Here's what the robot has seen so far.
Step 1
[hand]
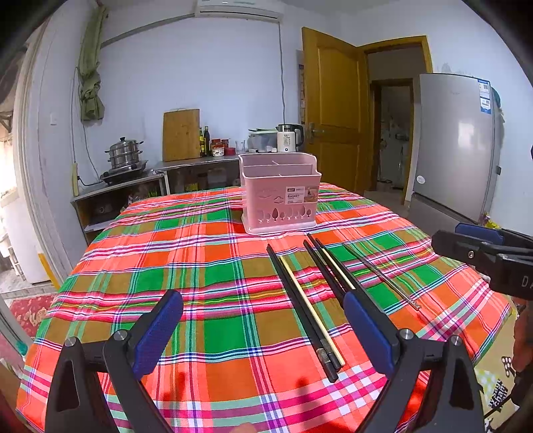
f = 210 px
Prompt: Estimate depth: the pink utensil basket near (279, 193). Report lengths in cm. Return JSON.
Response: {"answer_cm": 36.4}

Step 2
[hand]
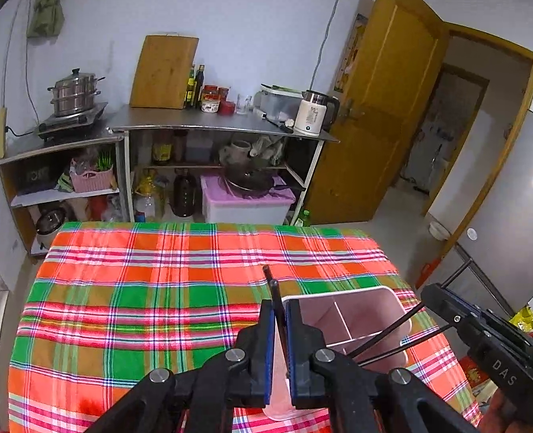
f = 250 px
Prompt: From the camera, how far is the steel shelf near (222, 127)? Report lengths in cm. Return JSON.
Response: {"answer_cm": 105.9}

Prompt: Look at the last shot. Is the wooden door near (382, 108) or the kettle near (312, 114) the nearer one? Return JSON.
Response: {"answer": "kettle"}

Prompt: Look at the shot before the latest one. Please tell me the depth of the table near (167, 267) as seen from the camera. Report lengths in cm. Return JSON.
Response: {"answer_cm": 29.3}

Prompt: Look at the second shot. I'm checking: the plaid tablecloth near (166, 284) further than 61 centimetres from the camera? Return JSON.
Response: {"answer": false}

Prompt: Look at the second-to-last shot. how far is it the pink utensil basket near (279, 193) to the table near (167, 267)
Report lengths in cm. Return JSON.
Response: {"answer_cm": 22.9}

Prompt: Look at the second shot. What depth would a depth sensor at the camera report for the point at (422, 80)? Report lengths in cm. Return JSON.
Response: {"answer_cm": 135.0}

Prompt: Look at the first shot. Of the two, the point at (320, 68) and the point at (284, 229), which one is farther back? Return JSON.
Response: {"answer": "point at (320, 68)"}

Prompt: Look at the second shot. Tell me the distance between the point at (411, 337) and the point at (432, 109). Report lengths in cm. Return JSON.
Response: {"answer_cm": 360.1}

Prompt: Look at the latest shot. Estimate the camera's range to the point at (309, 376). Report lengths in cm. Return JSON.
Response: {"answer_cm": 6.7}

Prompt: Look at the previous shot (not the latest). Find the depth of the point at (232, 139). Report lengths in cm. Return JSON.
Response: {"answer_cm": 169.4}

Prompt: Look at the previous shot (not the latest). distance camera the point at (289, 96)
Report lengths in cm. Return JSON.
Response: {"answer_cm": 168.3}

